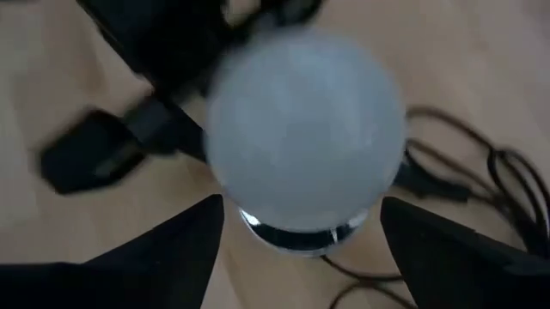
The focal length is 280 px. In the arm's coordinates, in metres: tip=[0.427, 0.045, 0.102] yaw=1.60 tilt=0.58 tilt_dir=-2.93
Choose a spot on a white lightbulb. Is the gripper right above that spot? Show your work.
White lightbulb: at (306, 128)
Spot straight below the gripper: (303, 204)
Gap right in the image ≈ 0.003 m
Gap up in the image ≈ 0.019 m
Image right, in the arm's axes = (cos(yaw), sin(yaw)) = (cos(1.60), sin(1.60)) = (-0.029, 1.000)
Image up, in the arm's axes = (-sin(yaw), cos(yaw)) = (-1.000, -0.029)
Move = gap right × image right + gap up × image up = 0.003 × (-0.029, 1.000) + 0.019 × (-1.000, -0.029) = (-0.019, 0.002) m
Goal = tip + move = (0.427, 0.045) + (-0.019, 0.002) = (0.408, 0.047) m
Length of the move = √((-0.019)² + 0.002²) = 0.019 m
Lined up (within 0.02 m)? 0.019 < 0.02, so yes
